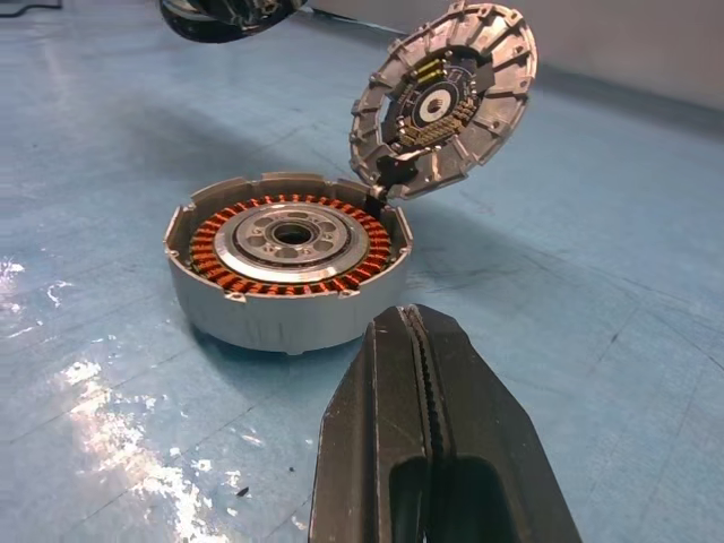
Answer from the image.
Estimate the camera's range to pixel <645, 248>. Answer: 0.247 metres
Which of pixel <122, 276> and pixel <348, 384> is at the greater distance from the camera? Answer: pixel <122, 276>
From the camera, how far is pixel <479, 336>? Answer: 0.185 metres
